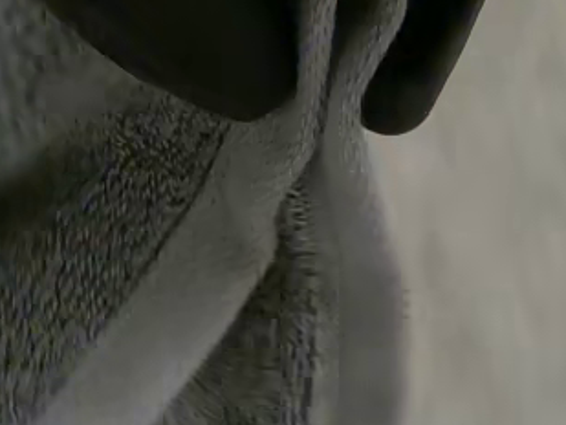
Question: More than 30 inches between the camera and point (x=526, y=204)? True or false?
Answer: false

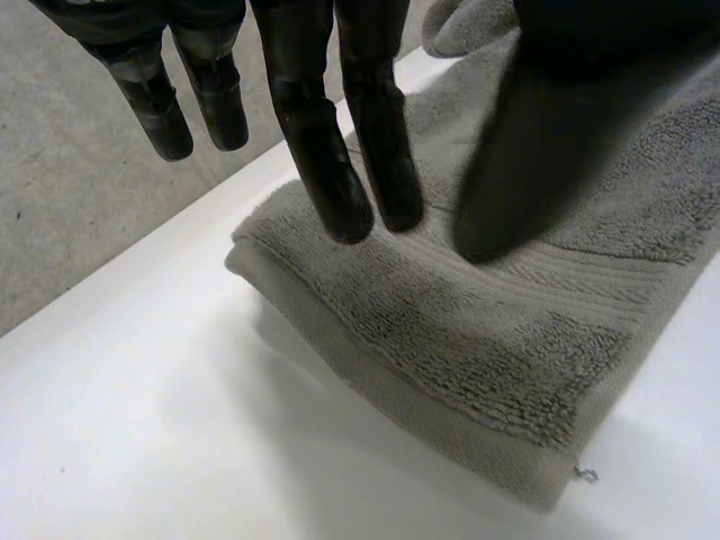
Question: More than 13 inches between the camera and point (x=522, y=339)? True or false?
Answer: false

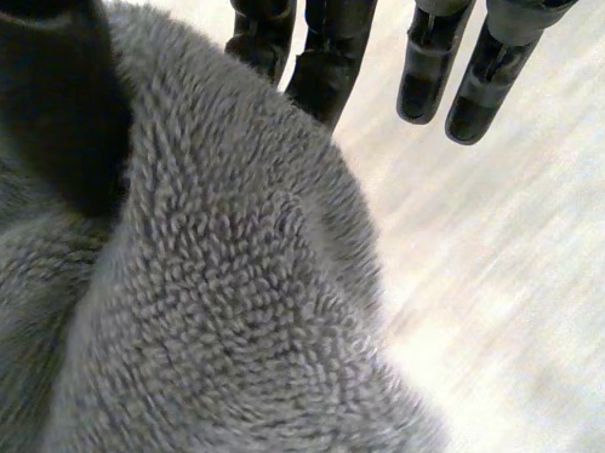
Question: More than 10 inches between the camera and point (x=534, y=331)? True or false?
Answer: true

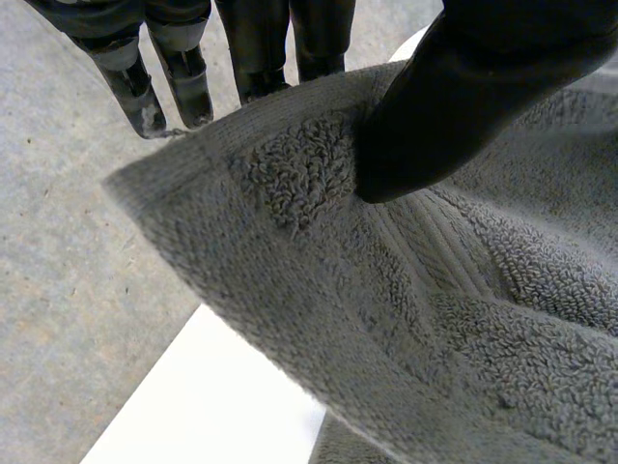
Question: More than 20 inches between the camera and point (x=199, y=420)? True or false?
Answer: false

